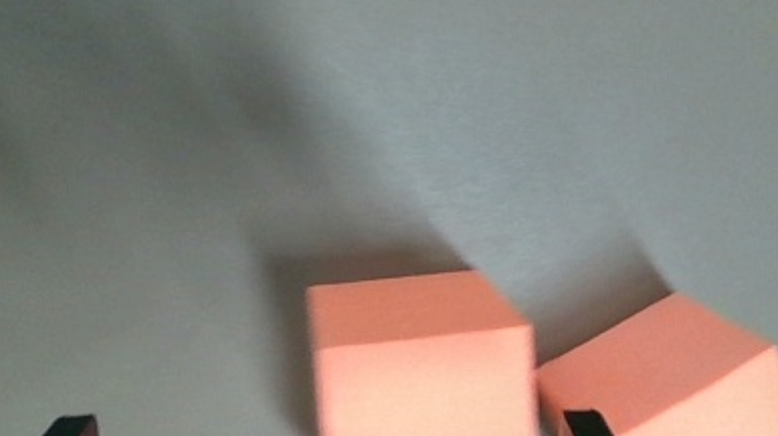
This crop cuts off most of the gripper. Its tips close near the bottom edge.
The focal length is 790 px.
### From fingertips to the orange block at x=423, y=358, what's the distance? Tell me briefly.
approx 6.1 centimetres

